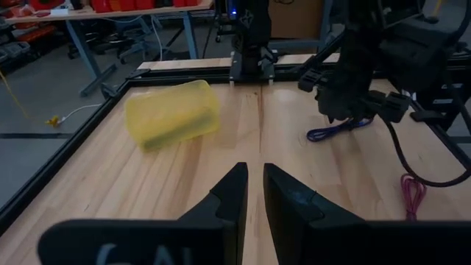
Would the gripper have to move left or right to meet the small yellow plastic tray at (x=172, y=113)?

left

How much farther forward along the approach axis is the small yellow plastic tray than the fingertips? Don't use digits.

three hundred ninety millimetres

